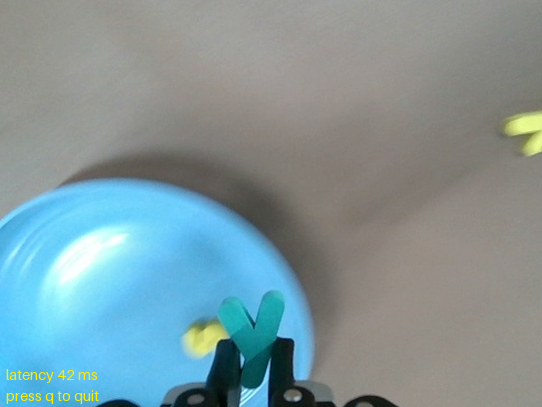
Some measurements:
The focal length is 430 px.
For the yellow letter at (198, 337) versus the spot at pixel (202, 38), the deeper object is the yellow letter at (198, 337).
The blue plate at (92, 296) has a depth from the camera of 0.254 meters.
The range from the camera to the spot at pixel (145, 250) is 0.242 meters.
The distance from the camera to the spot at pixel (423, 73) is 0.211 meters.
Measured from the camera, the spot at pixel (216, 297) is 0.251 meters away.
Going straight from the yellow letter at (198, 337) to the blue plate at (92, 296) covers 0.067 meters.
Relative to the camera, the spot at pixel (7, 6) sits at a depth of 0.207 meters.
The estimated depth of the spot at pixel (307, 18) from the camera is 0.204 meters.
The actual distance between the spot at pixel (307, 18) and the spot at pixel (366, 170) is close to 0.082 meters.
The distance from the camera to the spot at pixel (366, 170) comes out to 0.229 meters.
